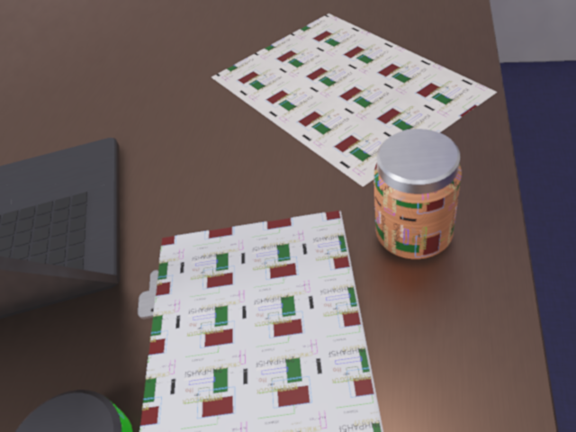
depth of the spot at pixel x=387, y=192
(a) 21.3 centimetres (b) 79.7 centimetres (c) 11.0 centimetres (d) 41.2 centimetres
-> (d) 41.2 centimetres
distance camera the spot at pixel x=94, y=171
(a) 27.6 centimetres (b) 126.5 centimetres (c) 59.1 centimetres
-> (c) 59.1 centimetres
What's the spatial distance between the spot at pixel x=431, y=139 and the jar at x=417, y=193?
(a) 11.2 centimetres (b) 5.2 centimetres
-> (b) 5.2 centimetres
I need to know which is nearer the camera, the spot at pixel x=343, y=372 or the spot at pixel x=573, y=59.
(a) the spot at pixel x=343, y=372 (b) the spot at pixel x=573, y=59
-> (a) the spot at pixel x=343, y=372
